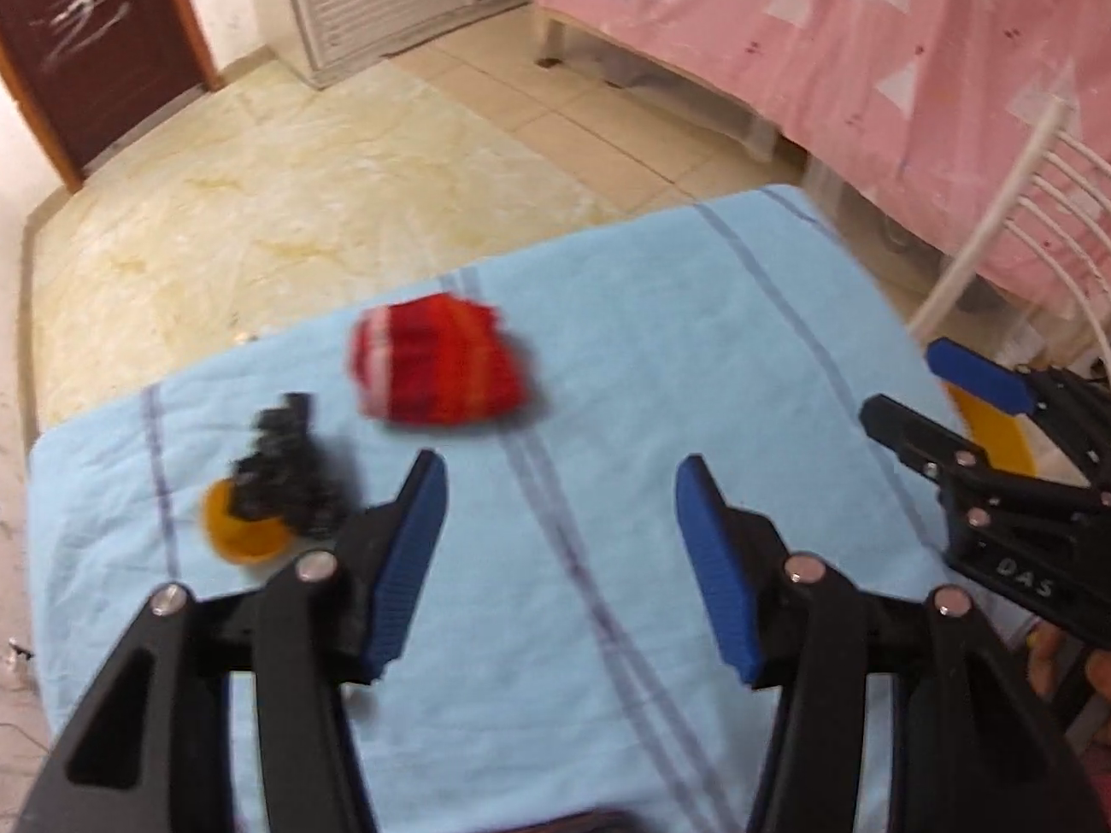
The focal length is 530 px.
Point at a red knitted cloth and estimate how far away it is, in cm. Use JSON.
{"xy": [431, 360], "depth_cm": 24.2}
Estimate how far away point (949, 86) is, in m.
0.833
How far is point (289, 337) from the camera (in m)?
0.271
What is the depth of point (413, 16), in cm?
180.4
